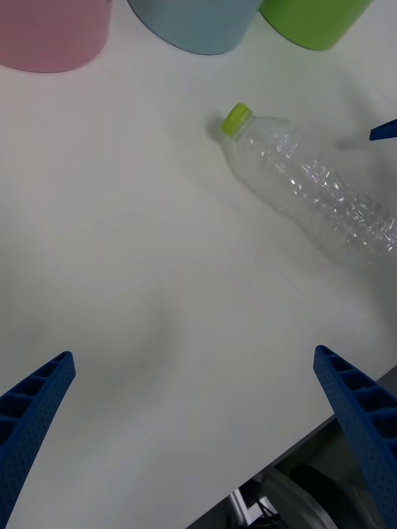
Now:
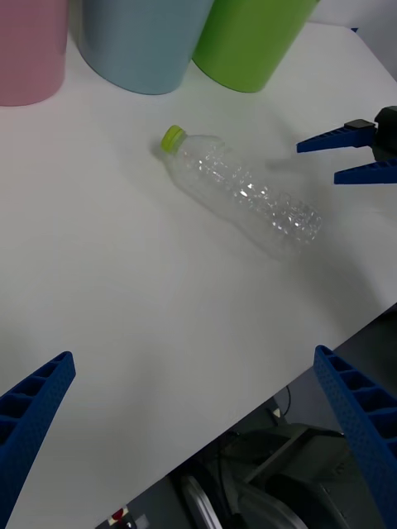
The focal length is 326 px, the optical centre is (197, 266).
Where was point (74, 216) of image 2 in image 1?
[123, 215]
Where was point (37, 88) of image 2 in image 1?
[80, 51]
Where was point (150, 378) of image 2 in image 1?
[204, 403]
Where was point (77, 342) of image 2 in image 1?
[128, 365]
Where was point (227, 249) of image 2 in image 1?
[287, 253]
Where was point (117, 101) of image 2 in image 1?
[170, 64]
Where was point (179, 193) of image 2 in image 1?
[237, 185]
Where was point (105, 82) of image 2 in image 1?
[155, 38]
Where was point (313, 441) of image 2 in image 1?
[342, 434]
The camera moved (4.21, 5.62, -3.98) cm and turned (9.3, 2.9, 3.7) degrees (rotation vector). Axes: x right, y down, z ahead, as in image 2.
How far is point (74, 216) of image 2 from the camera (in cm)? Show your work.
Match in image 1: (123, 215)
Lens distortion: small
Corrected for the turn = (123, 215) rotated by (-9.3, -2.9, -3.7) degrees = (105, 273)
Disparity in y = 273 - 216 = 57 px
Pixels from centre = 273 - 266 = 7 px
Depth = (focal length * move down - pixels from centre * move ahead) / disparity = (326 * 5.62 - 7 * (-3.98)) / 57 = (1832.12 - (-27.86)) / 57 = 1859.98 / 57 = 32.6 cm
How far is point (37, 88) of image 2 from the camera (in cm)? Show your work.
Match in image 1: (80, 51)
Lens distortion: small
Corrected for the turn = (80, 51) rotated by (-9.3, -2.9, -3.7) degrees = (61, 125)
Disparity in y = 125 - 88 = 37 px
Pixels from centre = 125 - 266 = -141 px
Depth = (focal length * move down - pixels from centre * move ahead) / disparity = (326 * 5.62 - (-141) * (-3.98)) / 37 = (1832.12 - 561.18) / 37 = 1270.94 / 37 = 34.3 cm
